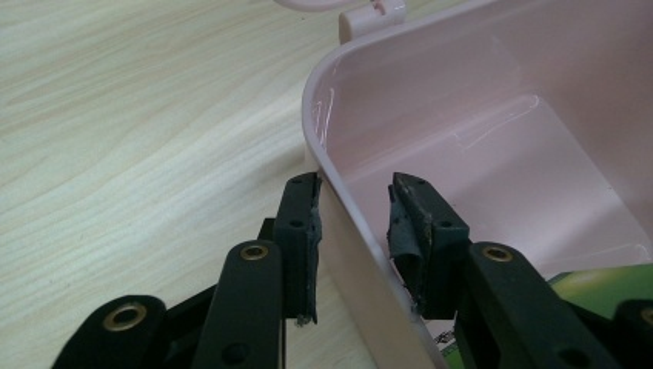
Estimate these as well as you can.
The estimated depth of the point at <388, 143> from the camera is 22 centimeters.
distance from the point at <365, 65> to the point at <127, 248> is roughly 17 centimeters
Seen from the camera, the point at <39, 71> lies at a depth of 22 centimeters.
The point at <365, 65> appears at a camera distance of 13 centimeters.
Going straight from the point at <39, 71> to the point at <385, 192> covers 25 centimeters.
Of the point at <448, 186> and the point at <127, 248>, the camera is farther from the point at <448, 186>.
